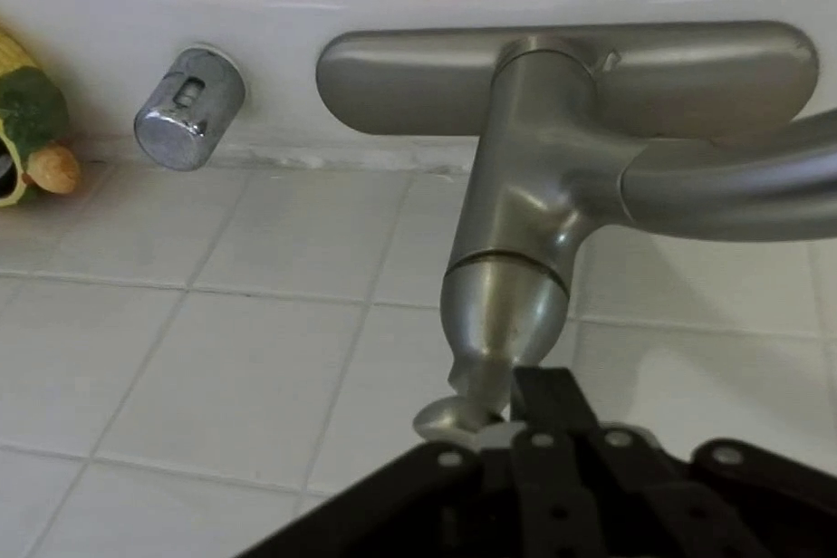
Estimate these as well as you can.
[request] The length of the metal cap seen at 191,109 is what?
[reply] around 75 mm
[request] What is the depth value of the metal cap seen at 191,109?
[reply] around 361 mm
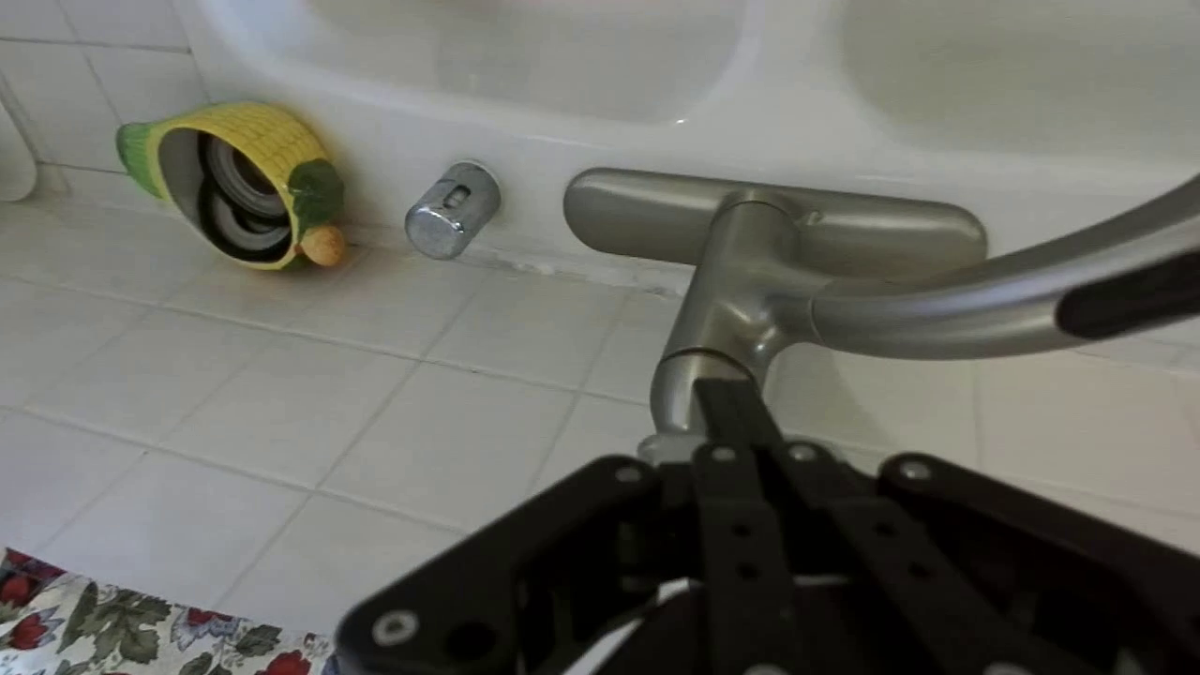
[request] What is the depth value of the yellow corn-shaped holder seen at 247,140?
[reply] around 449 mm
